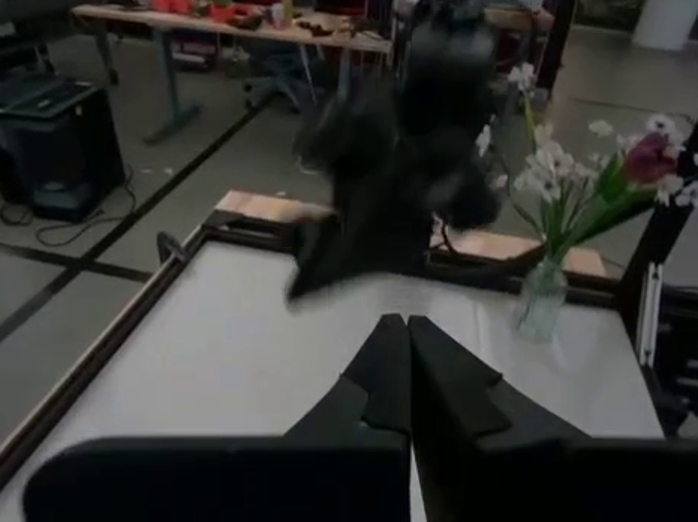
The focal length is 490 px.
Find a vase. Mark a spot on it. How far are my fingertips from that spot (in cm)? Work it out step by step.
Where the fingertips would meet: pixel (412, 341), depth ≈ 11.0 cm
Vase: pixel (545, 283), depth ≈ 70.0 cm
Ahead = object depth - fingertip depth = 70.0 - 11.0 = 59.0 cm
Right of the fingertips ≈ 24.8 cm
Down from the fingertips ≈ 1.9 cm
Distance = √(ahead² + right² + down²) = √(59.0² + 24.8² + 1.9²) = 64.0 cm
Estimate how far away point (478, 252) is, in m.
0.892
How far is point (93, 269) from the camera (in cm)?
210.9
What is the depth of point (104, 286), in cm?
203.0
